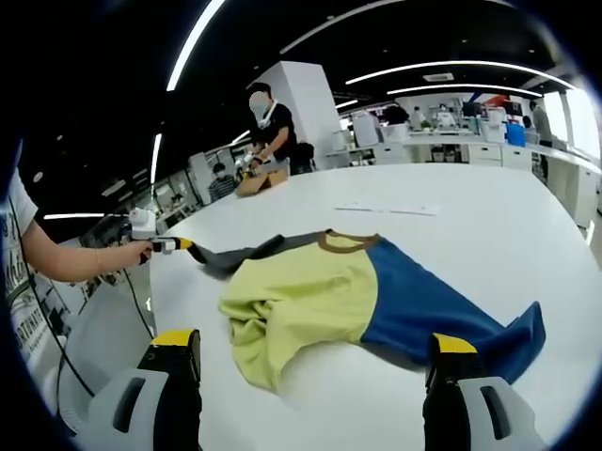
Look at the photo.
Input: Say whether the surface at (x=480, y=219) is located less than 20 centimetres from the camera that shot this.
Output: no
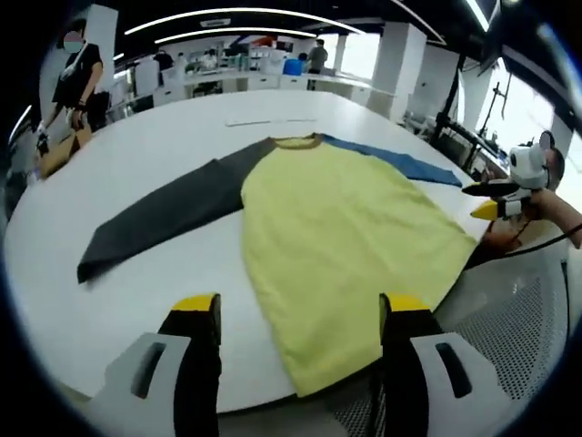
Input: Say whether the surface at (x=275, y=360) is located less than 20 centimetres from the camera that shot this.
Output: yes
